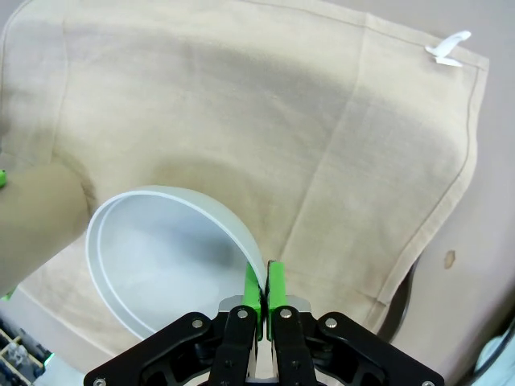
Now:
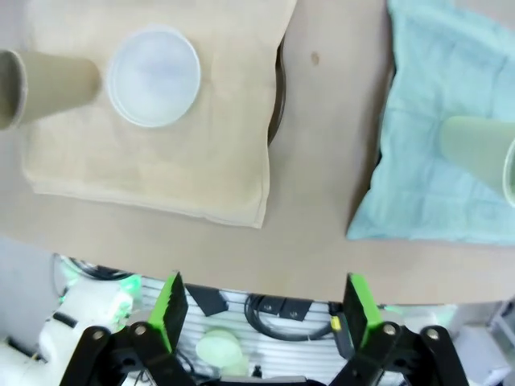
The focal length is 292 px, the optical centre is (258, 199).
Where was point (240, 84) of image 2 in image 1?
[325, 285]
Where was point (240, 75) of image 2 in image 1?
[330, 271]
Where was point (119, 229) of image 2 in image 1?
hidden
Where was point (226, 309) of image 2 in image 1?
out of view
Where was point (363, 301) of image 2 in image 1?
on the gripper
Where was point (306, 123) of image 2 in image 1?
[398, 339]
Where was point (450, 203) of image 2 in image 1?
out of view
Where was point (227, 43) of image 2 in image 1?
[323, 211]
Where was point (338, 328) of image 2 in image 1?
out of view
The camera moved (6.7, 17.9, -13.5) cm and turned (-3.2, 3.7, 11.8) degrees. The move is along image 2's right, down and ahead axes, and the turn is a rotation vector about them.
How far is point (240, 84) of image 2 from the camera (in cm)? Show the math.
Match in image 1: (325, 285)
Lens distortion: too large to triangulate
Depth ≈ 33.6 cm
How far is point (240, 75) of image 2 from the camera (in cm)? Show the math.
Match in image 1: (330, 271)
Lens distortion: too large to triangulate
Depth ≈ 33.2 cm
